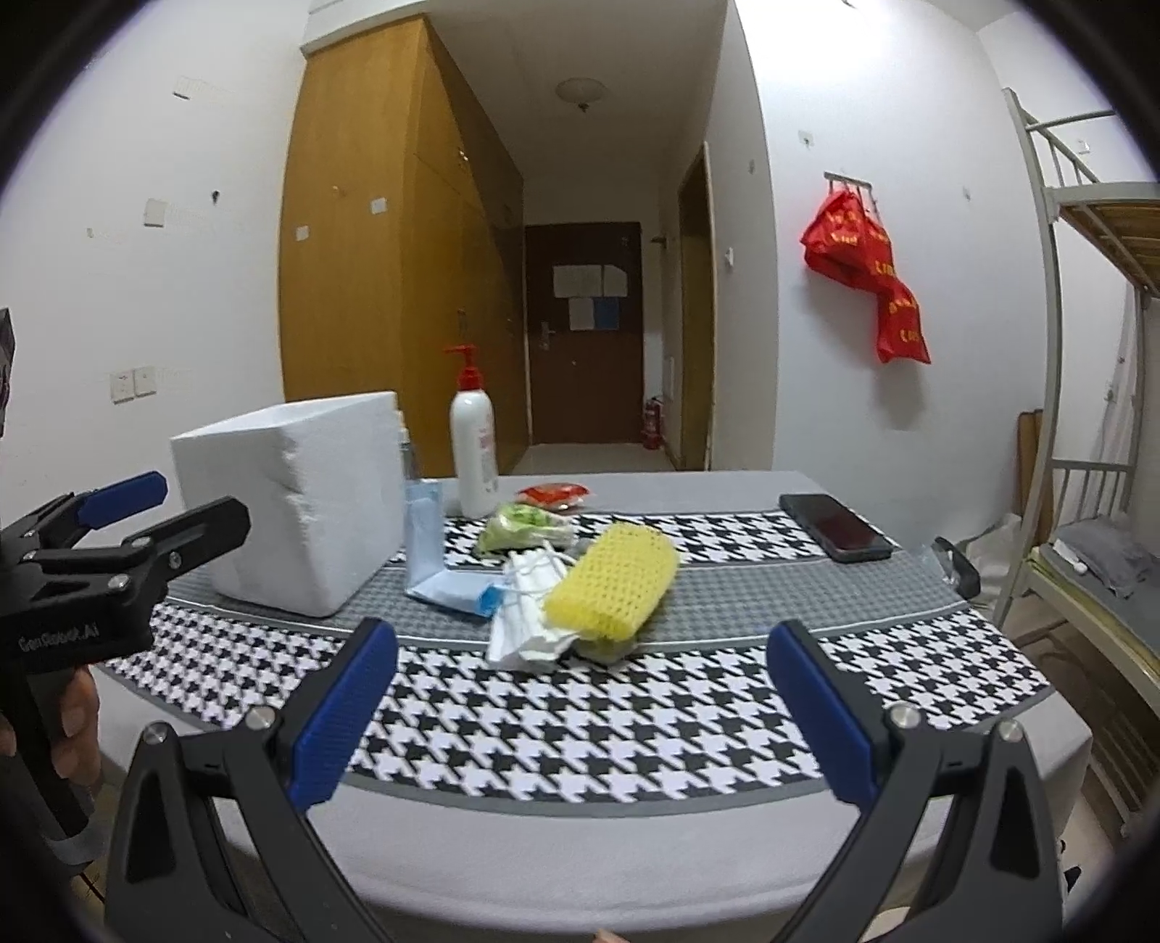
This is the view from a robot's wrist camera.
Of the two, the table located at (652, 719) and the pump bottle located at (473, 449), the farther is the pump bottle.
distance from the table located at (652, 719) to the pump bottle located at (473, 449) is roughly 0.36 m
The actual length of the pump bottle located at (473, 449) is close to 0.20 m.
